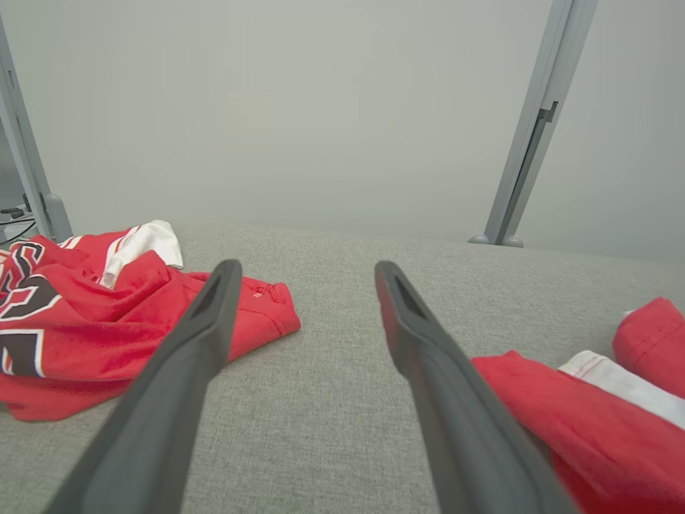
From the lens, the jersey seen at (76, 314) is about 192 millimetres away.
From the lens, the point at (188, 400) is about 67 millimetres away.
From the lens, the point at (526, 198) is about 689 millimetres away.
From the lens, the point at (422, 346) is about 77 millimetres away.
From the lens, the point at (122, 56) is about 592 millimetres away.
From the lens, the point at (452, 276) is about 350 millimetres away.
